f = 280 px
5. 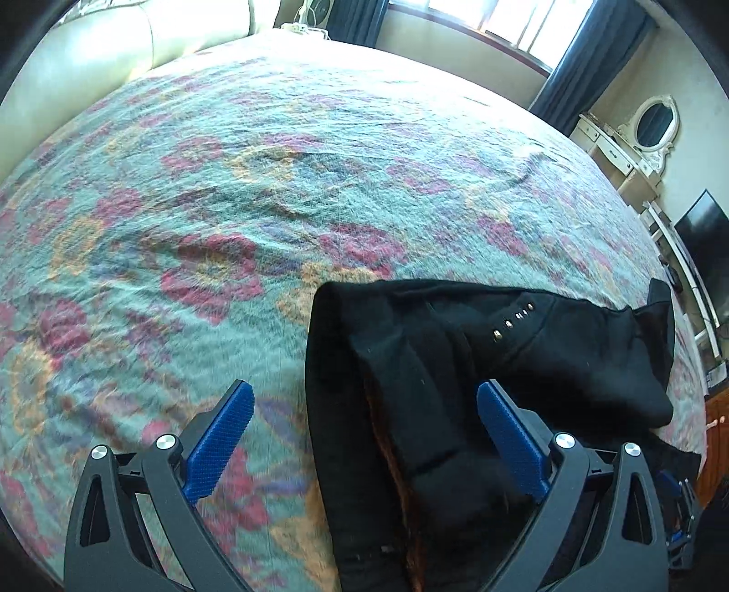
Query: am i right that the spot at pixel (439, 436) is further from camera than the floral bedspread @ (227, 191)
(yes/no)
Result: no
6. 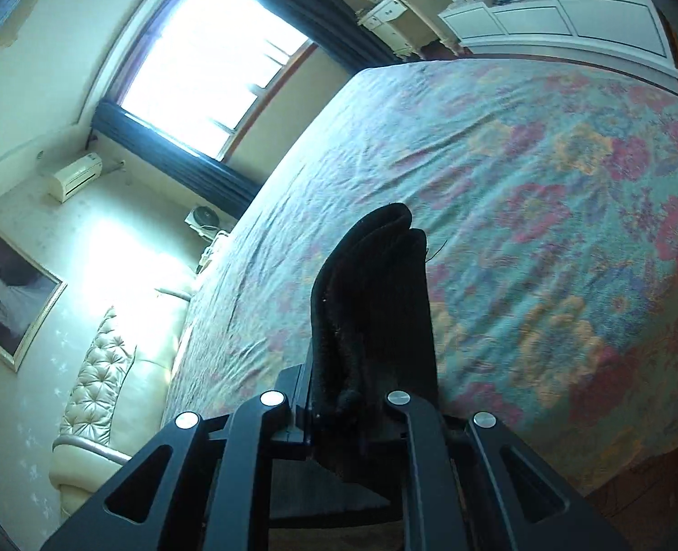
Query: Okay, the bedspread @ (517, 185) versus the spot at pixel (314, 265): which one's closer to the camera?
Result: bedspread @ (517, 185)
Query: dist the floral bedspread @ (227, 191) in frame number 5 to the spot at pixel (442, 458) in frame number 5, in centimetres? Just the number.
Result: 25.3
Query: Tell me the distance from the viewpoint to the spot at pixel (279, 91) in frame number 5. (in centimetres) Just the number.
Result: 35.7
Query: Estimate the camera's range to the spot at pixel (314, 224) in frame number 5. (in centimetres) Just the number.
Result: 21.6
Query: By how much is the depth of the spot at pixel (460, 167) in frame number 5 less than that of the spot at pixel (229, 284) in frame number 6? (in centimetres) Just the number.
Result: 74.7
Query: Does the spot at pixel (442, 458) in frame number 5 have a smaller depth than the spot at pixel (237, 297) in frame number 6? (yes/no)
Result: yes
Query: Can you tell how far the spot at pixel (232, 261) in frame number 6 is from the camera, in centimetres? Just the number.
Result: 124.8
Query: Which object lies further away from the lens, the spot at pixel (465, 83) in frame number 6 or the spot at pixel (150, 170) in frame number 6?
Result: spot at pixel (150, 170) in frame number 6
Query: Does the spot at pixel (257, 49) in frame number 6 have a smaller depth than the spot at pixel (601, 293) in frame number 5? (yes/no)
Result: no
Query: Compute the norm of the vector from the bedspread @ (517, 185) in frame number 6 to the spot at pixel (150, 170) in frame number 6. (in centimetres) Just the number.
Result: 365.2
